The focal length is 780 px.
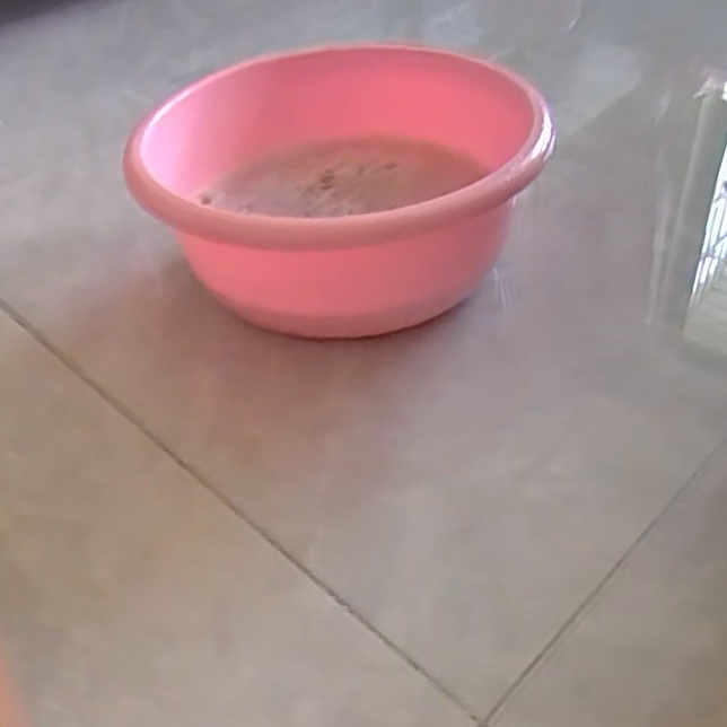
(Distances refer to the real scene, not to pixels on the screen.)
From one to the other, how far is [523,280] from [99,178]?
21.23 inches

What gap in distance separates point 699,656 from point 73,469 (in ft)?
1.389

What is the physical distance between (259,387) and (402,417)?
11.7 cm

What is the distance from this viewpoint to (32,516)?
0.525 metres

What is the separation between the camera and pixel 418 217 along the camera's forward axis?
0.511m

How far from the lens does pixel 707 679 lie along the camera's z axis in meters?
0.408

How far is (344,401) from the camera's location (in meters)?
0.585

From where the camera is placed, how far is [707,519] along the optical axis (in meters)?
0.482

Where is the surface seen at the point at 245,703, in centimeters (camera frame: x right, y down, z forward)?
(-6.3, 18.3, 41.7)

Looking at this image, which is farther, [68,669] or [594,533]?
[594,533]

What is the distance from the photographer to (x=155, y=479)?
54.3cm

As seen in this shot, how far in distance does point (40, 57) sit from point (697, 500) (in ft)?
3.952

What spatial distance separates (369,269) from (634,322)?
243 mm

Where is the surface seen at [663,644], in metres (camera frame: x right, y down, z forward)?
(0.163, 0.153, 0.422)

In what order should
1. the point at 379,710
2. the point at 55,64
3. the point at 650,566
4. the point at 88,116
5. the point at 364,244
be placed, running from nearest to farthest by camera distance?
1. the point at 379,710
2. the point at 650,566
3. the point at 364,244
4. the point at 88,116
5. the point at 55,64

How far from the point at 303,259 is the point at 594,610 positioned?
284 mm

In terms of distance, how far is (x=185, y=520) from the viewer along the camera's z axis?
51.1 cm

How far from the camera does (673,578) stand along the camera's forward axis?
453 mm

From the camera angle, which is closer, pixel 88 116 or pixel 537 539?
pixel 537 539

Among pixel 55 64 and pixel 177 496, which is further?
pixel 55 64

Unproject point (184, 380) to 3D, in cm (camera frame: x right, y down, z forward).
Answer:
(-14.2, 1.4, 61.6)

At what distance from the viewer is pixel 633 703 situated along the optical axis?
1.317 feet

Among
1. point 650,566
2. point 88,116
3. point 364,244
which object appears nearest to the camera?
point 650,566
